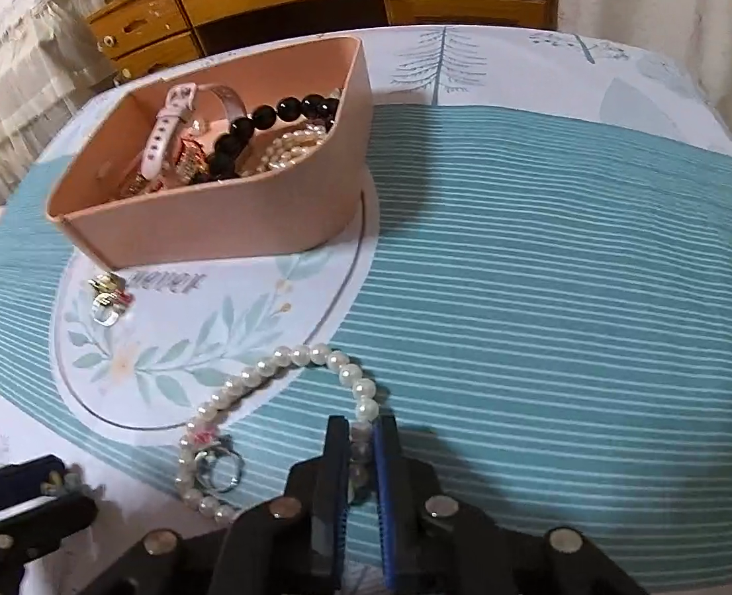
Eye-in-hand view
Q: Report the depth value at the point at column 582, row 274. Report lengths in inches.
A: 5.7 in.
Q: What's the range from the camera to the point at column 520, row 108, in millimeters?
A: 207 mm.
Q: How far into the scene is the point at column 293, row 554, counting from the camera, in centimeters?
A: 6.4 cm.
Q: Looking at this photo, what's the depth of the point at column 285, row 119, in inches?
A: 8.5 in.
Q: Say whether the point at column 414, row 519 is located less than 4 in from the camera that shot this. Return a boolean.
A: True
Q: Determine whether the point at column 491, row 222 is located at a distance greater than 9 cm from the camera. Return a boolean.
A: True
